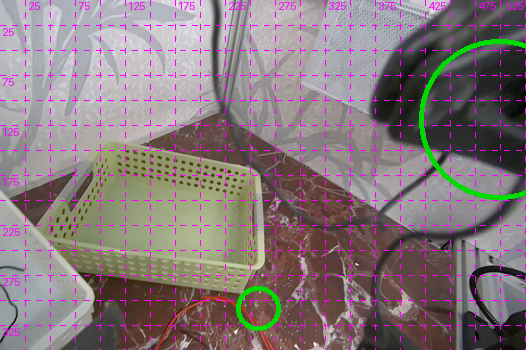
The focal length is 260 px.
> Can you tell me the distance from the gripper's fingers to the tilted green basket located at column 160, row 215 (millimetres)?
405 millimetres
